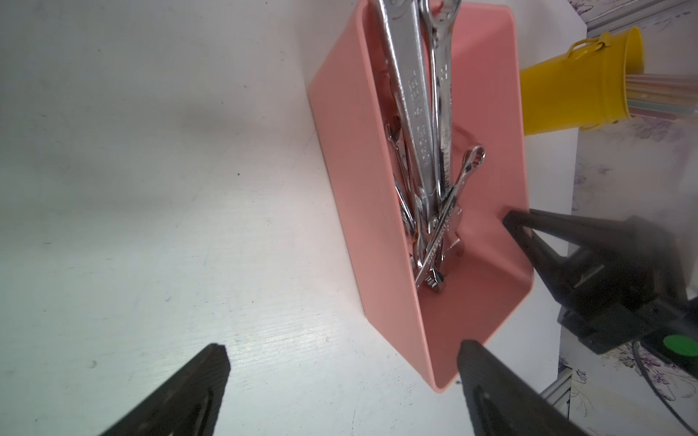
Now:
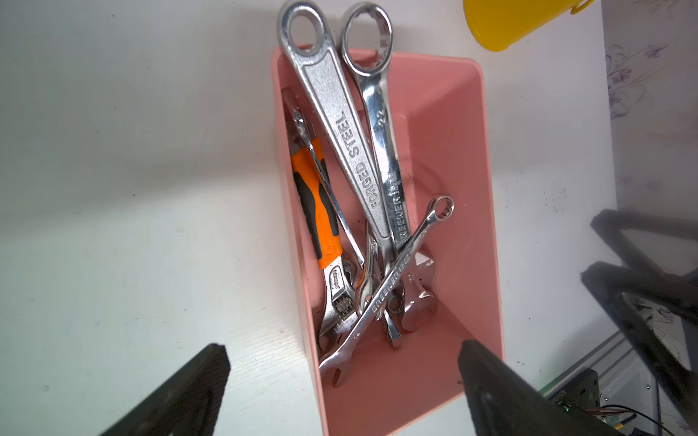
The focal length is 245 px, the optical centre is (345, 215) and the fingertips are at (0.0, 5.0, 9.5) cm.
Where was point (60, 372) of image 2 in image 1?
[112, 346]
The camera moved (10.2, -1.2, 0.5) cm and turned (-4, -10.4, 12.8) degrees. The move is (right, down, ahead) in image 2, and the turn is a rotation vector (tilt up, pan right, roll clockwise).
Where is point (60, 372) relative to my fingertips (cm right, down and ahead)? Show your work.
In image 1: (112, 346)
Lens distortion: small
Without the rotation = (112, 346) rotated by (4, 10.4, -12.8) degrees = (217, 346)
Parallax in x = 217 - 60 = 157 px
Pixels from centre = 217 - 345 = -128 px
Depth = (focal length * move right - pixels from centre * move ahead) / parallax = (245 * 10.2 - (-128) * 0.5) / 157 = (2499 - (-64)) / 157 = 2563 / 157 = 16.3 cm
Right of the camera ~ -19.1 cm
Down from the camera ~ 9.9 cm
Offset = (right, down, depth) - fingertips = (-19.1, 9.9, 16.3) - (0.0, 5.0, 9.5) = (-19.1, 4.9, 6.8) cm
Would the fingertips close on that exact spot? no
